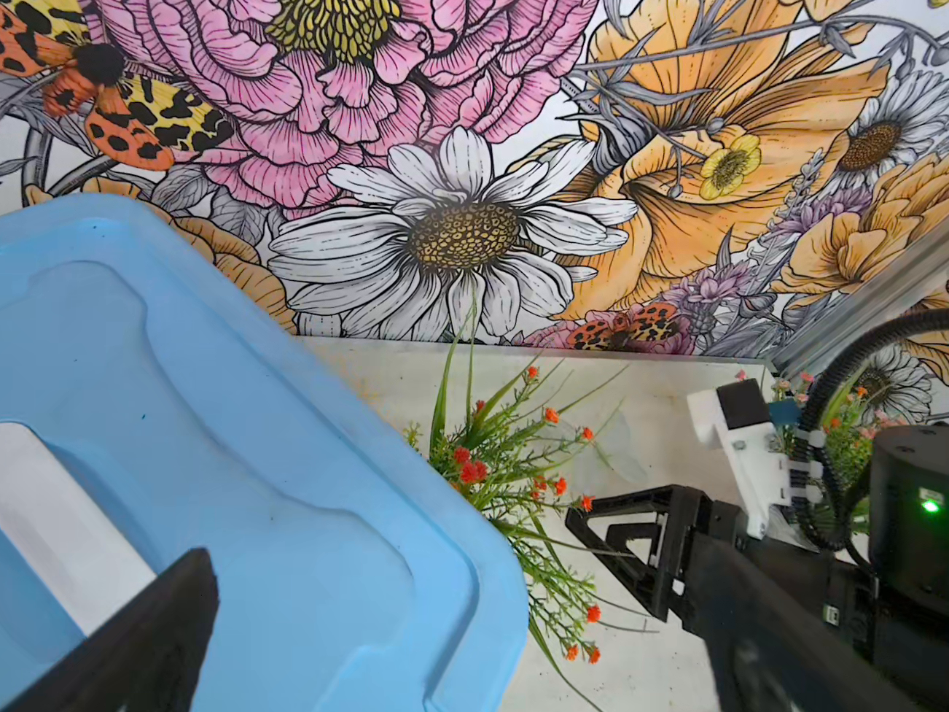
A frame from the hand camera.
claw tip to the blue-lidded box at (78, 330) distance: 23.6 cm
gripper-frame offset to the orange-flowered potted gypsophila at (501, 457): right: 2.2 cm, down: 12.3 cm, forward: 15.9 cm
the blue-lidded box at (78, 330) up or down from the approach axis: down
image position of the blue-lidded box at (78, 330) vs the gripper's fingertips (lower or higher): higher
